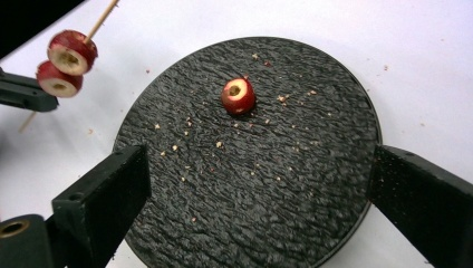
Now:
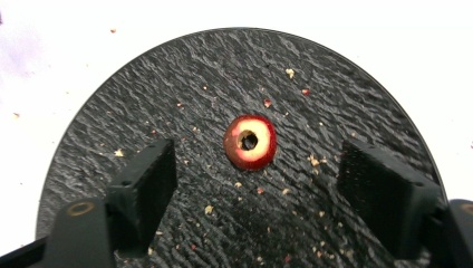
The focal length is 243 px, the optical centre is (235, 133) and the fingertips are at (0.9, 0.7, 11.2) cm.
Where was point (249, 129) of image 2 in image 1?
[234, 85]
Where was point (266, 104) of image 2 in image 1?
[244, 77]
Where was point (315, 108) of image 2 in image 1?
[275, 70]
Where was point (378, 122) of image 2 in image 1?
[313, 64]
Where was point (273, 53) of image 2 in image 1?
[243, 49]
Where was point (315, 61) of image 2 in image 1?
[268, 46]
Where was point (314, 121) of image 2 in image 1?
[276, 78]
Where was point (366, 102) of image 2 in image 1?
[303, 56]
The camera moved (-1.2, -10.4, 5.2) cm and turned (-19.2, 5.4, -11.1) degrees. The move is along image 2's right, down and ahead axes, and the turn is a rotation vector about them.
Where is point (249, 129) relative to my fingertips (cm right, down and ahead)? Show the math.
In image 1: (234, 85)
Lens distortion: small
Without the rotation = (234, 85) rotated by (19.2, -5.4, 11.1) degrees = (229, -11)
Shift in y = -11 - 129 = -140 px
Pixels from centre = -11 - 133 = -144 px
Depth = (focal length * move down - pixels from centre * move ahead) / shift = (243 * (-10.4) - (-144) * 5.2) / (-140) = (-2527.2 - (-748.8)) / (-140) = -1778.4 / (-140) = 12.7 cm
Right of the camera = (x - centre x) * depth / focal length = (249 - 235) * 12.7 / 243 = 0.7 cm
Down from the camera = (y - centre y) * depth / focal length = (129 - 133) * 12.7 / 243 = -0.2 cm
From the fingertips = (right, down, depth) - fingertips = (0.7, -0.2, 12.7) - (0.9, 0.7, 11.2) = (-0.2, -0.9, 1.5) cm
Would the fingertips close on that exact spot? no
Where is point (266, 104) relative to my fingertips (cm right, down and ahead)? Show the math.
In image 1: (244, 77)
Lens distortion: small
Without the rotation = (244, 77) rotated by (19.2, -5.4, 11.1) degrees = (242, -18)
Shift in y = -18 - 104 = -122 px
Pixels from centre = -18 - 133 = -151 px
Depth = (focal length * move down - pixels from centre * move ahead) / shift = (243 * (-10.4) - (-151) * 5.2) / (-122) = (-2527.2 - (-785.2)) / (-122) = -1742 / (-122) = 14.3 cm
Right of the camera = (x - centre x) * depth / focal length = (266 - 235) * 14.3 / 243 = 1.8 cm
Down from the camera = (y - centre y) * depth / focal length = (104 - 133) * 14.3 / 243 = -1.7 cm
From the fingertips = (right, down, depth) - fingertips = (1.8, -1.7, 14.3) - (0.9, 0.7, 11.2) = (0.9, -2.4, 3.1) cm
Would the fingertips close on that exact spot? no
